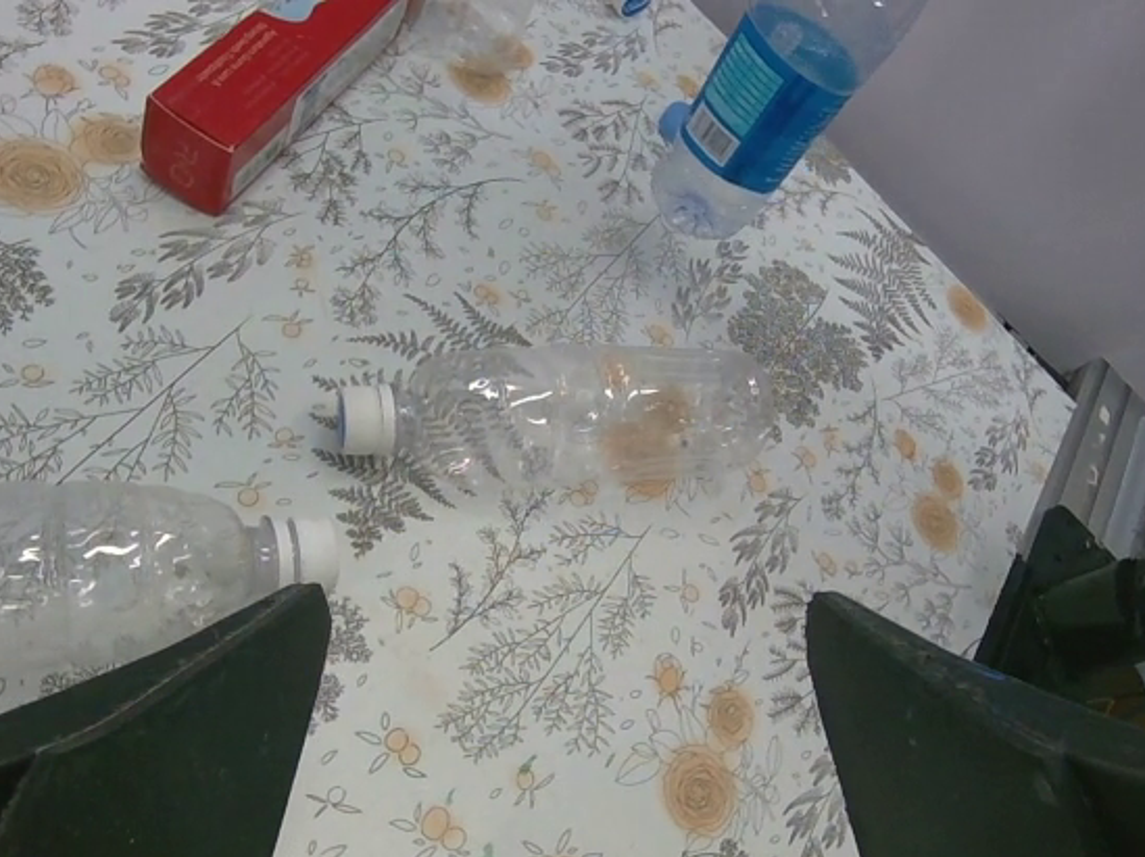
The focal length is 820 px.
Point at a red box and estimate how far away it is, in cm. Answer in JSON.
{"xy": [238, 103], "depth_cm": 36.2}
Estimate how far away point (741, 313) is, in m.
0.53
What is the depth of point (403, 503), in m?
0.38
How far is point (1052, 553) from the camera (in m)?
0.57
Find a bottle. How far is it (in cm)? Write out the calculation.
Position in the image: (799, 57)
Edge pixels: (722, 52), (819, 132)
Size in the image = sqrt((819 - 722)^2 + (132 - 52)^2) = 126 px
Physical size: about 6.1 cm
Depth = focal length * physical size / size in the image = 820 * 6.1 / 126 = 39.7 cm
